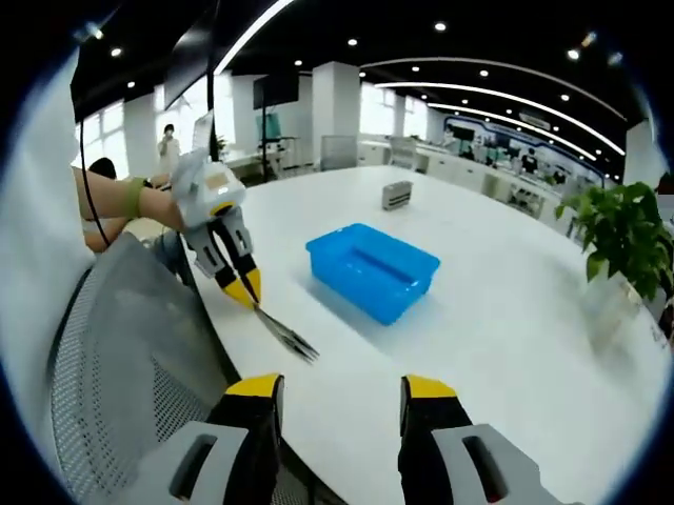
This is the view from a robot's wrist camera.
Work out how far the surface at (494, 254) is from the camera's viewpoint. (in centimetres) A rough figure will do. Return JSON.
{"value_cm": 43}

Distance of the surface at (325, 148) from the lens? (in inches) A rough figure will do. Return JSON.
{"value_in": 96}

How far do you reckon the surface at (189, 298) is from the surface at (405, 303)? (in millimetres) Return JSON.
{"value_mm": 310}

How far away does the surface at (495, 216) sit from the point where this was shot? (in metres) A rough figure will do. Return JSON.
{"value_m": 0.64}

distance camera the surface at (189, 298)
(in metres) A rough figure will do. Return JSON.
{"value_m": 0.28}

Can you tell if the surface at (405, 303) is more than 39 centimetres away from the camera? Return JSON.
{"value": false}

